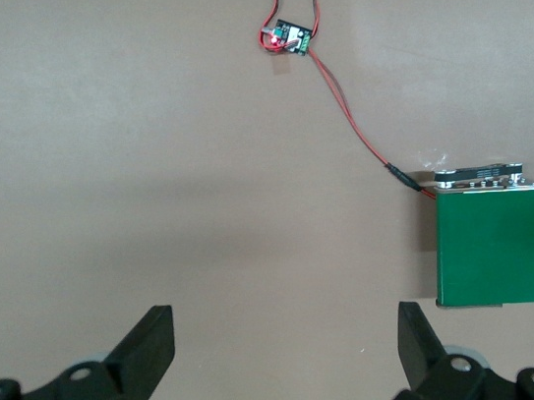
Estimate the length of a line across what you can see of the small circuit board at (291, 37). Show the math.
Real span ≈ 4.8 cm
Opposite edges: (273, 31), (308, 43)
Apparent span = √((308 − 273)² + (43 − 31)²) = 37 px
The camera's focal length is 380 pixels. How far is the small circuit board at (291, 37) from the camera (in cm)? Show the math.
Distance from the camera = focal length × real span / apparent span = 380 × 4.8 / 37 = 49.3 cm
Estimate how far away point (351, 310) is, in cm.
56.4
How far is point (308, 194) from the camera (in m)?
0.542
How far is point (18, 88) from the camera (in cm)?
52.9
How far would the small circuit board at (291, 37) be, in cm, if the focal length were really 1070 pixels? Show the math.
Distance from the camera = focal length × real span / apparent span = 1070 × 4.8 / 37 = 138.8 cm
